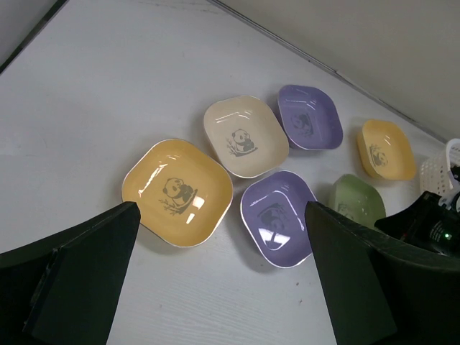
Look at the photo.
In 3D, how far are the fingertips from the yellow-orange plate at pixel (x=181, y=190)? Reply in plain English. The gap between the jaw tips and the yellow-orange plate at pixel (x=181, y=190) is about 282 millimetres.
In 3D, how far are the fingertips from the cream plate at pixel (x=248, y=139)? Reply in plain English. The gap between the jaw tips and the cream plate at pixel (x=248, y=139) is about 366 millimetres.
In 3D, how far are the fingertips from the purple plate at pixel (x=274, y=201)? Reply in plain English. The gap between the jaw tips and the purple plate at pixel (x=274, y=201) is about 340 millimetres.
